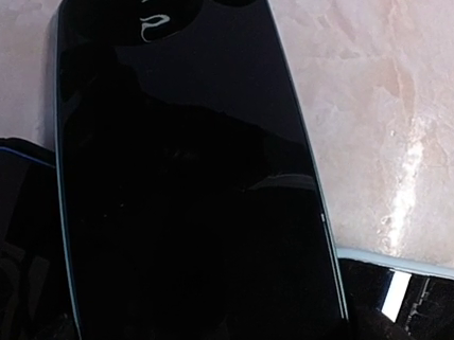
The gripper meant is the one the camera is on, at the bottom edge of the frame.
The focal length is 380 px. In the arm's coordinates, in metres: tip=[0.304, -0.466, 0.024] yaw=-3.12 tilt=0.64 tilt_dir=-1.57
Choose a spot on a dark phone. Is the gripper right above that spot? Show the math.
Dark phone: pixel (206, 283)
Going straight down, the gripper lands at: (217, 334)
Gap right in the image ≈ -0.003 m
Gap up in the image ≈ 0.015 m
Image right, in the arm's axes = (cos(yaw), sin(yaw)) = (cos(-3.12), sin(-3.12)) = (-1.000, -0.022)
Image up, in the arm's axes = (-sin(yaw), cos(yaw)) = (0.022, -1.000)
Move = gap right × image right + gap up × image up = -0.003 × (-1.000, -0.022) + 0.015 × (0.022, -1.000) = (0.003, -0.015) m
Goal = tip + move = (0.304, -0.466) + (0.003, -0.015) = (0.307, -0.481) m
Distance to move = √(0.003² + (-0.015)²) = 0.015 m
Lined up (within 0.02 m)? 0.015 < 0.02, so yes
